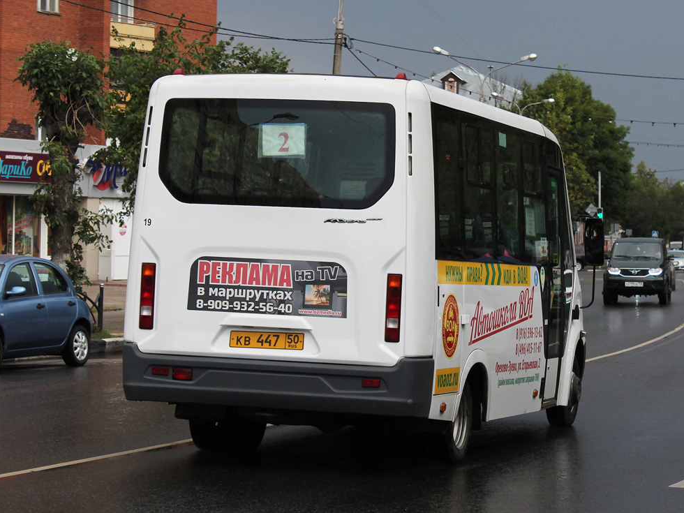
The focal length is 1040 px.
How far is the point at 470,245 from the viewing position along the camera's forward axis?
761cm

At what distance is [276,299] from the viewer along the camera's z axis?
6932mm

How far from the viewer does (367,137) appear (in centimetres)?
699

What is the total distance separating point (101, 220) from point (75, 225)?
66 cm

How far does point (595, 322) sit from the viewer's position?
1018 inches

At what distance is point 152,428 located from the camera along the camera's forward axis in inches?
369

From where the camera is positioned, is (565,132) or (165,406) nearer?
(165,406)

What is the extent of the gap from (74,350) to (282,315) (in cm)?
942

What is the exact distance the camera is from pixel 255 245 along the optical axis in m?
7.00

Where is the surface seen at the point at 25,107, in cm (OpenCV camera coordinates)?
(-1171, -553, 3872)

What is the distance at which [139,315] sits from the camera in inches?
283

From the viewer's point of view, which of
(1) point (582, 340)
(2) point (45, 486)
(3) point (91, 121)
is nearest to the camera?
(2) point (45, 486)

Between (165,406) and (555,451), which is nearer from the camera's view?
(555,451)

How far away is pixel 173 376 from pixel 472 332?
7.16ft

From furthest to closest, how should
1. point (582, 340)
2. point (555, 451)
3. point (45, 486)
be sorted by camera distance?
point (582, 340) > point (555, 451) > point (45, 486)

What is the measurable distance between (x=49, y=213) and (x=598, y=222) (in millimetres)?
13039

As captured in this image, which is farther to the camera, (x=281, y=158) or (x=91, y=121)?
(x=91, y=121)

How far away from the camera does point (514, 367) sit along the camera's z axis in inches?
335

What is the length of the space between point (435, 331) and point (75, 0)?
37.7m

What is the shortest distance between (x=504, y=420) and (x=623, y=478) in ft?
10.4

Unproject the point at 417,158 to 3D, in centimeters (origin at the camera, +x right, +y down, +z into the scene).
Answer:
(50, -65, 690)

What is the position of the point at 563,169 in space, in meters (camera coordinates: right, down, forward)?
(2.19, -0.86, 10.26)

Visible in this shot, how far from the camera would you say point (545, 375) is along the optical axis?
927cm
